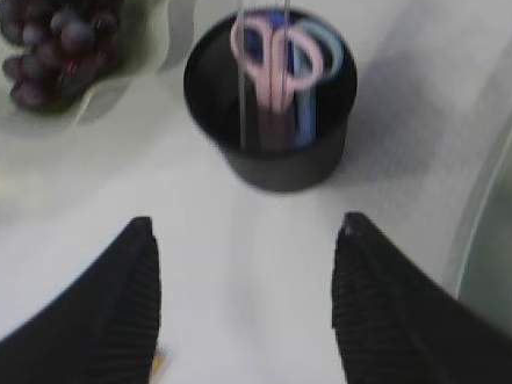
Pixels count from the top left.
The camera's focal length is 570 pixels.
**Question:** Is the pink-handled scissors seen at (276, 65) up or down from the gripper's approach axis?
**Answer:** Down

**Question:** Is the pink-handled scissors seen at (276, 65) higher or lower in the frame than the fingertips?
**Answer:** Higher

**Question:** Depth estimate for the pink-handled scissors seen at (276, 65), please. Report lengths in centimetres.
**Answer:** ~28.5 cm

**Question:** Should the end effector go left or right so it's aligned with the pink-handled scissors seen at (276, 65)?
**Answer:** Right

